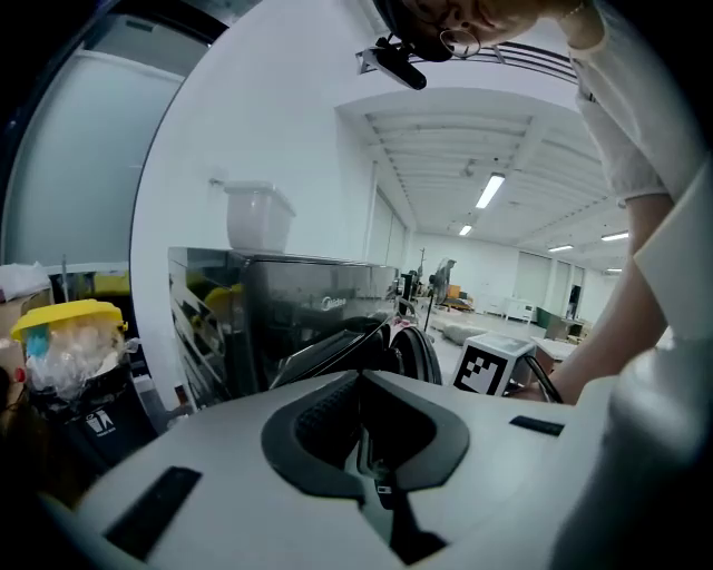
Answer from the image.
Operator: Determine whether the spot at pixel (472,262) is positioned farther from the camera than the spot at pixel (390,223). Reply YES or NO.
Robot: YES.
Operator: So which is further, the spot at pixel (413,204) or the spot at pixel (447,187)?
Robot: The spot at pixel (413,204).
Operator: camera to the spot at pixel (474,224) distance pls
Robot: 13.7 feet.
